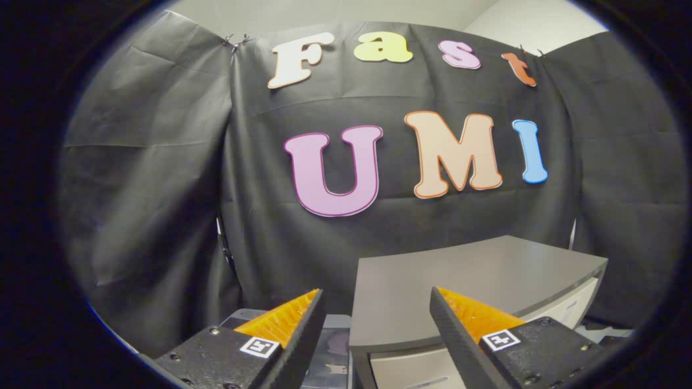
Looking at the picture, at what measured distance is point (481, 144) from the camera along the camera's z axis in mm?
566

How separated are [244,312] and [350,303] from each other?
35.3cm

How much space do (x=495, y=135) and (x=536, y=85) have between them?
0.521m

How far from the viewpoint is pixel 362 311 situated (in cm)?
19.9

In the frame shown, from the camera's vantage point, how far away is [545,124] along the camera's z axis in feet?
1.853

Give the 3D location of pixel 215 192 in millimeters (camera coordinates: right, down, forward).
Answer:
(-427, -11, 611)

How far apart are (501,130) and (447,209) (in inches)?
15.18

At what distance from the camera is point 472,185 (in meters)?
0.567

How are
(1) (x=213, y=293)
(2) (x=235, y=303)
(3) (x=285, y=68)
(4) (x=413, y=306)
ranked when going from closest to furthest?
(4) (x=413, y=306) < (1) (x=213, y=293) < (2) (x=235, y=303) < (3) (x=285, y=68)

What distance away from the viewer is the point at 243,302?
60.4 centimetres

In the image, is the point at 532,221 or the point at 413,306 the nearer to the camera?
the point at 413,306

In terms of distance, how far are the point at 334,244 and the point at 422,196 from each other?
1.026 ft

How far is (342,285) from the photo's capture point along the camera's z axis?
64.2 cm

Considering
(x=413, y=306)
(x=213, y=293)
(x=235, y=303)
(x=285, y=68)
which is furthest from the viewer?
(x=285, y=68)

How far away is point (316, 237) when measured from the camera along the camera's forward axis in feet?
2.148

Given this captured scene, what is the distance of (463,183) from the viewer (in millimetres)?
567

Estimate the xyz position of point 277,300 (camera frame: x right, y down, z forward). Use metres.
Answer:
(-0.258, 0.417, 0.648)

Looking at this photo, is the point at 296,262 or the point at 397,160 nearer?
the point at 397,160

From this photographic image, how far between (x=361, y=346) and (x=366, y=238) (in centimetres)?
50.5

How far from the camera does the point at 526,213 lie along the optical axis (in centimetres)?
56.2

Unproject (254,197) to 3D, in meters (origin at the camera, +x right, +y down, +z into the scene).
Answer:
(-0.299, 0.008, 0.660)

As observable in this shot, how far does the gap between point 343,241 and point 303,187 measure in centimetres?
22.5
